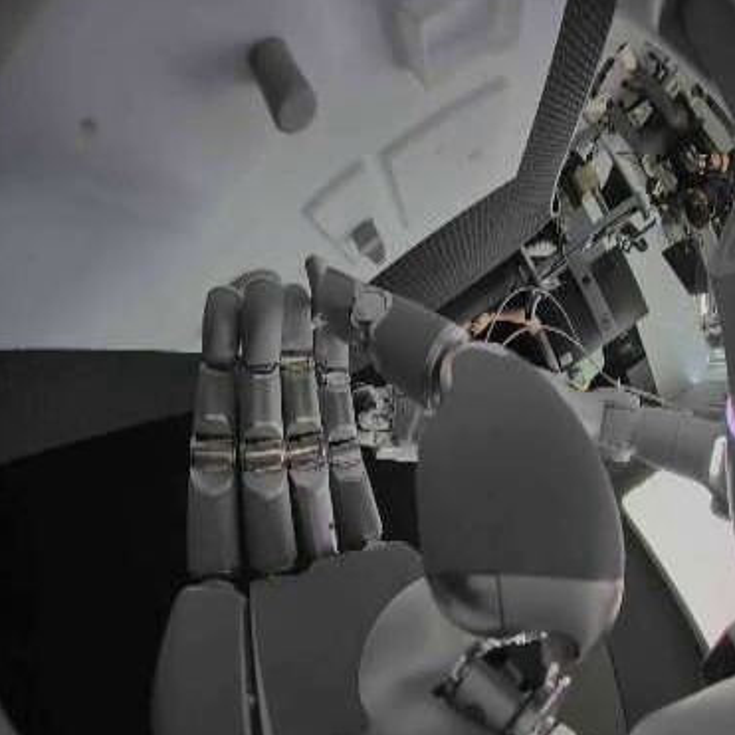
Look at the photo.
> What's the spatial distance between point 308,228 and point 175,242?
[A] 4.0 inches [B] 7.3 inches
[A] 4.0 inches
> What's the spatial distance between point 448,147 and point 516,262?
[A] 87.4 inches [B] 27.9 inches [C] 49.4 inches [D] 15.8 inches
[C] 49.4 inches
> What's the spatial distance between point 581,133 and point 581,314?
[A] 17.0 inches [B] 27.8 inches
[B] 27.8 inches
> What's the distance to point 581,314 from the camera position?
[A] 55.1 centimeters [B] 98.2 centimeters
[B] 98.2 centimeters
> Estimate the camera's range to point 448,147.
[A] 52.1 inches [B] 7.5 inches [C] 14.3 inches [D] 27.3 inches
[B] 7.5 inches
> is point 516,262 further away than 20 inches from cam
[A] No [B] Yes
[B] Yes
